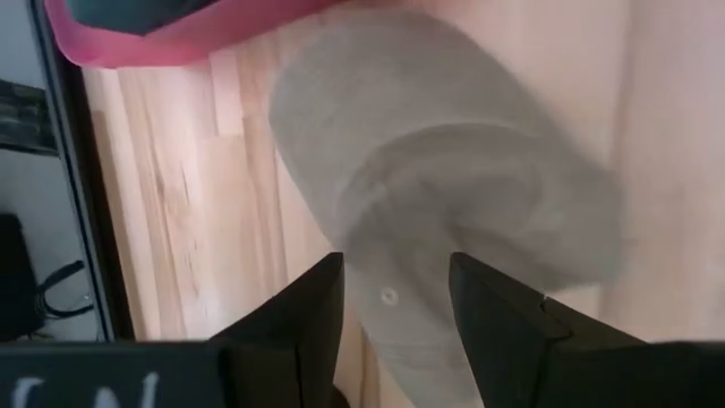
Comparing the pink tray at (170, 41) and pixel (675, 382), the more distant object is the pink tray at (170, 41).
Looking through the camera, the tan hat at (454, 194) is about seventeen centimetres away.
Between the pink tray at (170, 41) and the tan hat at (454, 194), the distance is nineteen centimetres.
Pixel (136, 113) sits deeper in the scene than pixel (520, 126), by twelve centimetres.
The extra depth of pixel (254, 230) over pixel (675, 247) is nine centimetres.
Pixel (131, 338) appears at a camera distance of thirty-six centimetres.
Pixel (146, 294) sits thirty-four centimetres from the camera.
